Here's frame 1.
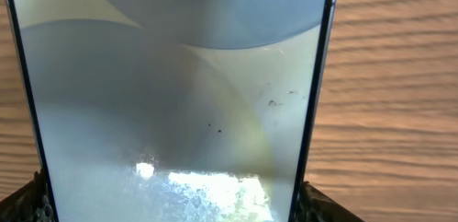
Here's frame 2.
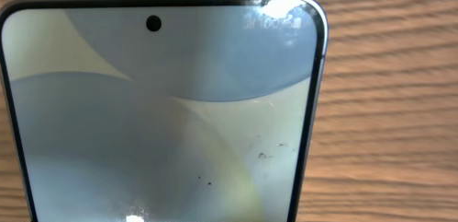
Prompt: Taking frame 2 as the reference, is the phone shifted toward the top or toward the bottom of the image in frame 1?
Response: toward the top

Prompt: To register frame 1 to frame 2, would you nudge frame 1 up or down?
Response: down

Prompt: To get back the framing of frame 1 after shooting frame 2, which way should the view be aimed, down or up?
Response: down

